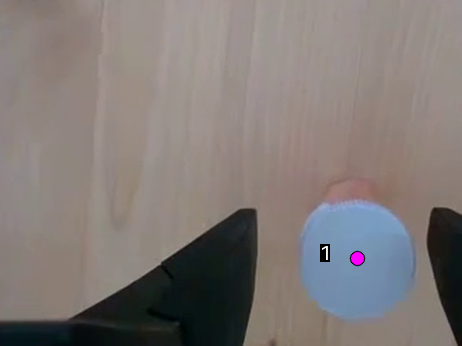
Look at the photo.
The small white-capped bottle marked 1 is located 1.0 cm from the end effector's fingertips.
